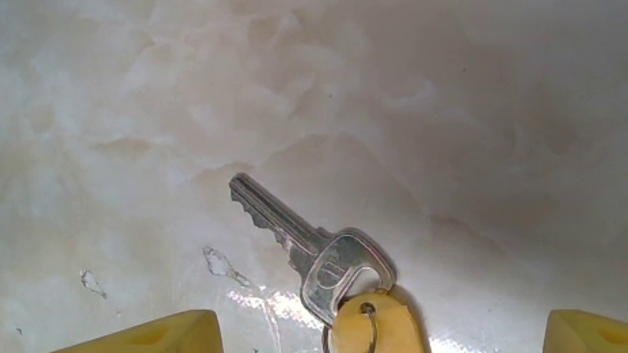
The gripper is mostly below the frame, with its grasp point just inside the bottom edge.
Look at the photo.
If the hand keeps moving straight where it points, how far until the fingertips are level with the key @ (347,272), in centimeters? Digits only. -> 3.9
